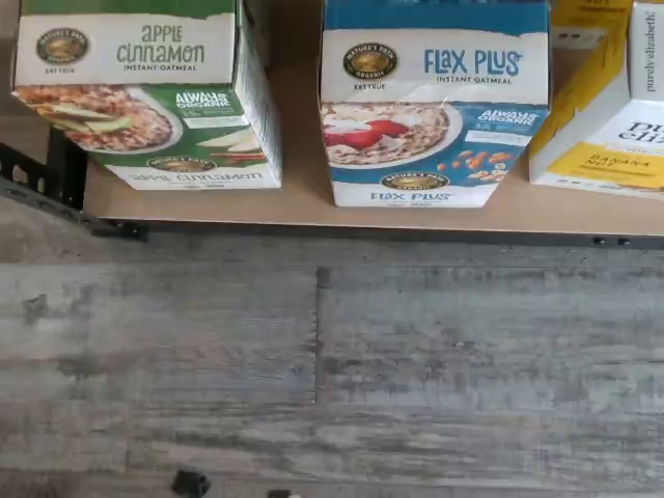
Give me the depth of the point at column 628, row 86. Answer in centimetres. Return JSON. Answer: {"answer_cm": 34.4}
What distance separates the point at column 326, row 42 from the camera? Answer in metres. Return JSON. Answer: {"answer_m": 0.348}
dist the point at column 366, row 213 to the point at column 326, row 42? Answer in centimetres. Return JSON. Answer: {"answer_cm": 21.0}
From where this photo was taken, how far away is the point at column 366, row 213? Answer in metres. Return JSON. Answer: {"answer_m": 0.539}
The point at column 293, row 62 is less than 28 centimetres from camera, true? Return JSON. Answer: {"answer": false}
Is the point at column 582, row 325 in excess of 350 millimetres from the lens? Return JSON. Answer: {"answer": true}
